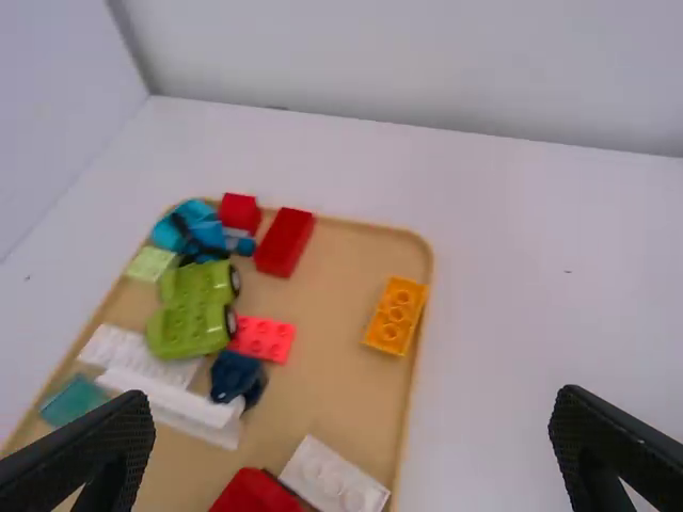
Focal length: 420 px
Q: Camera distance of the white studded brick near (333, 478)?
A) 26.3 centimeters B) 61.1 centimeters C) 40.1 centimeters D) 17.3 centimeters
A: A)
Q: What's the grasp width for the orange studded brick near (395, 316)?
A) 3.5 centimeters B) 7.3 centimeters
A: A)
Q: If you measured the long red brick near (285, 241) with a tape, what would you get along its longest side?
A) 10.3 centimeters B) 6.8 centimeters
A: B)
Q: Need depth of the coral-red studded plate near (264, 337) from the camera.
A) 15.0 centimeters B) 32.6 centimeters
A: B)
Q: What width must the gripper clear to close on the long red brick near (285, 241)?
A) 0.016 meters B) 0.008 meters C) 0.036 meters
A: C)
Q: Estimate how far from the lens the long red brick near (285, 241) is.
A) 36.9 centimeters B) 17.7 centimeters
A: A)
